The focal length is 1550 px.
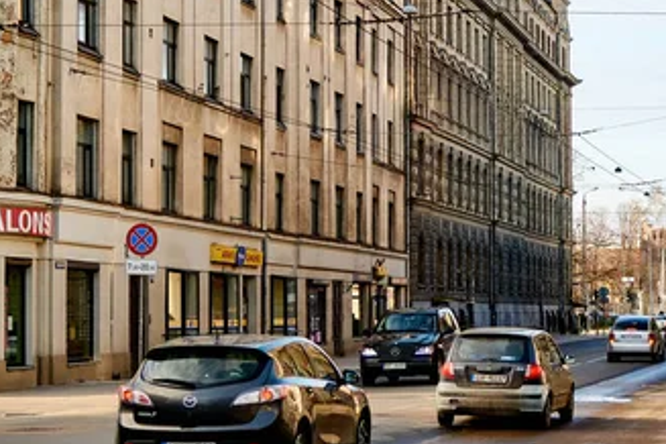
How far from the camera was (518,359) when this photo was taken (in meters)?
21.3

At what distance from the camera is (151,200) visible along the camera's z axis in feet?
130

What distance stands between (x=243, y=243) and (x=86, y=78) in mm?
11382

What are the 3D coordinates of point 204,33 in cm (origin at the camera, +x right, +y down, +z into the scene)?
(-359, -528, 4364)

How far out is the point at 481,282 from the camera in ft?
259

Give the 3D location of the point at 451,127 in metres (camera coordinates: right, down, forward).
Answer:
(5.62, -4.51, 73.55)

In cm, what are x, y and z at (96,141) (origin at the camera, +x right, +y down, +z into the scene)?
(-553, -189, 3677)

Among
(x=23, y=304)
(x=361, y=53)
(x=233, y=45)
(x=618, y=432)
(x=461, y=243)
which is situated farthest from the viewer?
(x=461, y=243)

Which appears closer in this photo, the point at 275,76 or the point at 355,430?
the point at 355,430

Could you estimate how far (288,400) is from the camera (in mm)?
14054

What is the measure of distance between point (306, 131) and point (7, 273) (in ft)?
67.7

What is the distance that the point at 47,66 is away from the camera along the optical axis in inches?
1365

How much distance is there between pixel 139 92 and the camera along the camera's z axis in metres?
39.1

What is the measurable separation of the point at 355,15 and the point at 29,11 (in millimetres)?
25094

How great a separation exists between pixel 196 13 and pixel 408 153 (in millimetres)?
24528

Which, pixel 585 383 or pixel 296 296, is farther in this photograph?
pixel 296 296

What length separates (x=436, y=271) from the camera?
7101 cm

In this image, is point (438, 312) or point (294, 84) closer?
point (438, 312)

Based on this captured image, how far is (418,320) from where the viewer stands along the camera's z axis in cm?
3580

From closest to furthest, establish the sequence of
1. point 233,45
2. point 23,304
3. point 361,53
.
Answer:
1. point 23,304
2. point 233,45
3. point 361,53

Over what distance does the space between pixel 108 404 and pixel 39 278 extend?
6.35m

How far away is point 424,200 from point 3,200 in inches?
1454

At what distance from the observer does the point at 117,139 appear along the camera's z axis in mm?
37558
